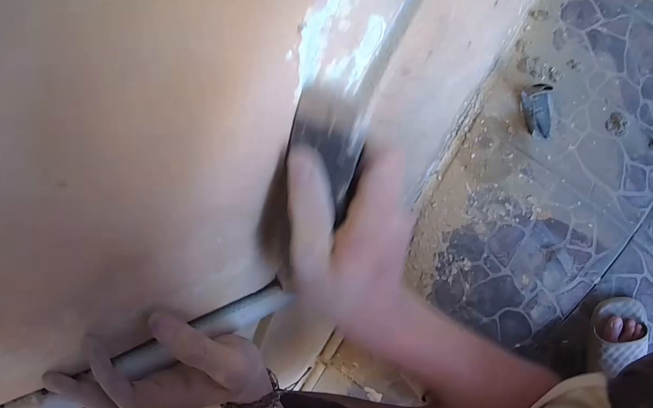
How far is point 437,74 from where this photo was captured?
0.292 meters

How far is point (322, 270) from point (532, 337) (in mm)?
451

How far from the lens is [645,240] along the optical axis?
12.02 inches

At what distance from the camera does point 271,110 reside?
16.8cm

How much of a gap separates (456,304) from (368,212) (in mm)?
416

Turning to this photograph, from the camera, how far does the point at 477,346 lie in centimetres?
22.7

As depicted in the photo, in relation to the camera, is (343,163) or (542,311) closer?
(343,163)

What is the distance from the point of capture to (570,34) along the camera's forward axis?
33.1 cm

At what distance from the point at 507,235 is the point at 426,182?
148 millimetres

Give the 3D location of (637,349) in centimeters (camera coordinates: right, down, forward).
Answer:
(44.2, 21.5, 28.8)

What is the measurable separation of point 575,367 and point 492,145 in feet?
1.325

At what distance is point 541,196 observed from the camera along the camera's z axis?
400 millimetres

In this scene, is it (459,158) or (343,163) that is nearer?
(343,163)

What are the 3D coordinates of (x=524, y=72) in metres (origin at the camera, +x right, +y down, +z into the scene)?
(0.272, -0.190, 0.381)

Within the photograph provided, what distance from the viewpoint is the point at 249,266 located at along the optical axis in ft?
0.814

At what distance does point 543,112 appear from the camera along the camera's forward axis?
1.230 feet

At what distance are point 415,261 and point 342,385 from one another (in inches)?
14.93

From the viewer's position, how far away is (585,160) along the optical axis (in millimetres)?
352

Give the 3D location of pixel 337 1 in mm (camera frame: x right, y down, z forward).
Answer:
(2, -104, 149)

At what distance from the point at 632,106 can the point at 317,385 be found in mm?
842
